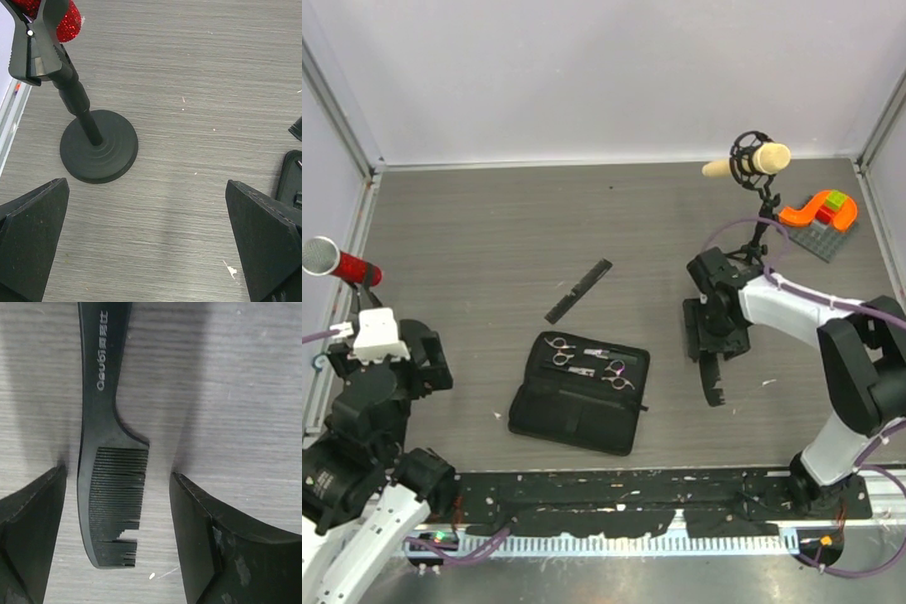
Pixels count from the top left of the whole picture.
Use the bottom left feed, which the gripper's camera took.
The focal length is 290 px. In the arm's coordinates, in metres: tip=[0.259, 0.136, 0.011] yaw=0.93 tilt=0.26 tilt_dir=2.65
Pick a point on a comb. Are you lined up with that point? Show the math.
Comb: at (105, 383)
Spot straight below the gripper: (117, 475)
Error right in the picture ≈ -0.004 m
Error up in the picture ≈ 0.052 m
Picture right, in the arm's axes = (cos(yaw), sin(yaw)) = (cos(0.93), sin(0.93)) = (0.598, 0.802)
Picture up, in the arm's axes = (-sin(yaw), cos(yaw)) = (-0.802, 0.598)
Move = error right × picture right + error up × picture up = -0.004 × (0.598, 0.802) + 0.052 × (-0.802, 0.598) = (-0.044, 0.028) m
Goal = tip + move = (0.259, 0.136) + (-0.044, 0.028) = (0.215, 0.164) m
Distance to move = √((-0.044)² + 0.028²) = 0.052 m
Lined up (within 0.02 m)? 0.052 ≥ 0.02, so no
